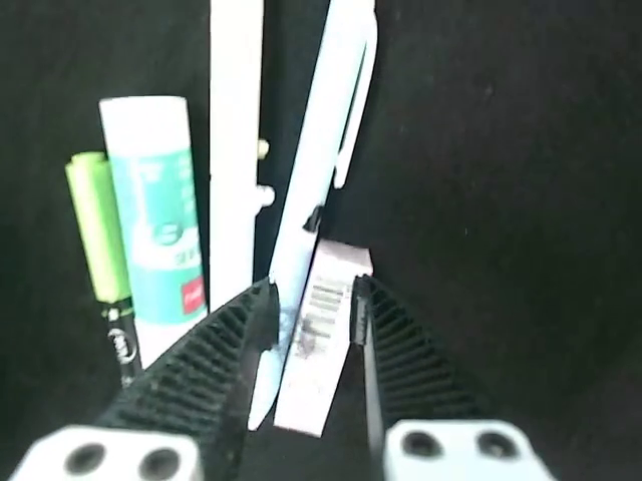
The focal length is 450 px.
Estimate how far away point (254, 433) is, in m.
0.166
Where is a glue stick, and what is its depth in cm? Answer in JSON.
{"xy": [161, 220], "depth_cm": 12.0}
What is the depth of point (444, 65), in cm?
12.1
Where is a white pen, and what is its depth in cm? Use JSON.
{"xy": [326, 130], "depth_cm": 11.8}
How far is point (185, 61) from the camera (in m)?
0.123
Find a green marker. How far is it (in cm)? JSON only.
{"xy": [95, 220], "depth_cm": 12.7}
